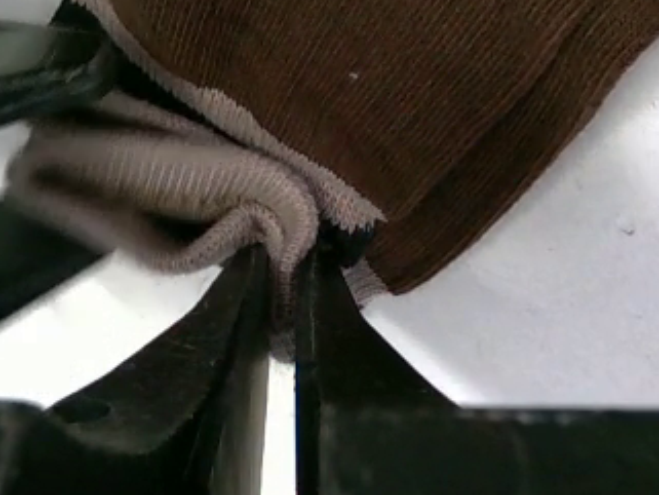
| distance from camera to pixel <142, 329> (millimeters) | 199 |
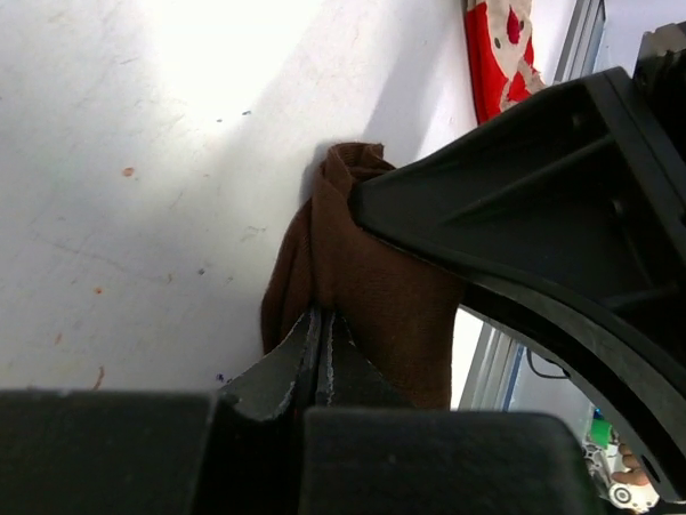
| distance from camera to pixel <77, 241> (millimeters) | 95 |
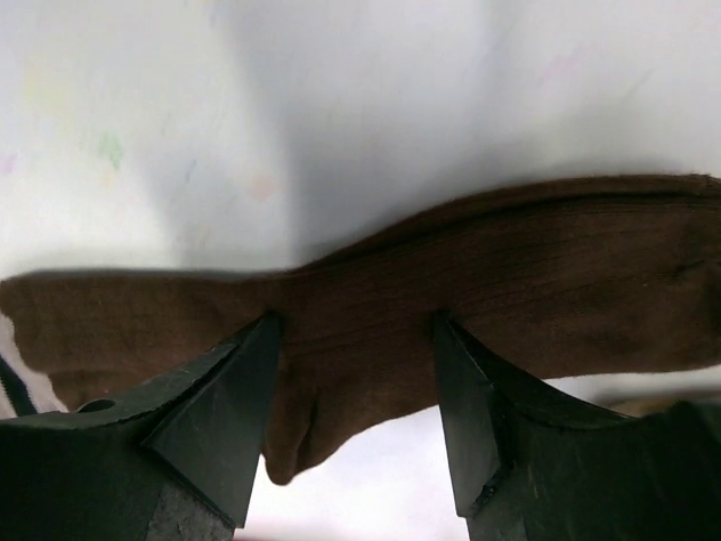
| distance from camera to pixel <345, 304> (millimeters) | 140 |
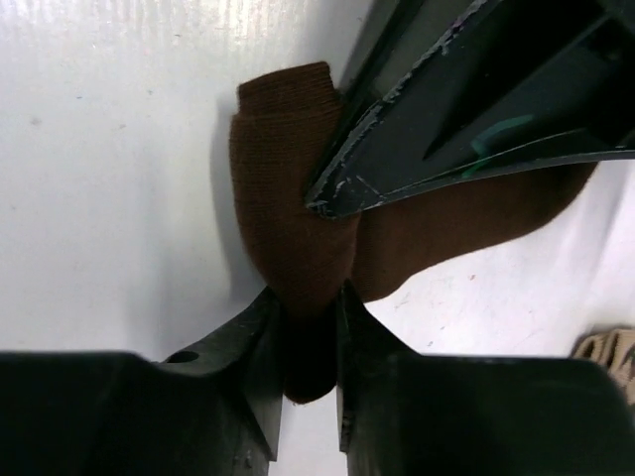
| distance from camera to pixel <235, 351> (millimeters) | 78 |
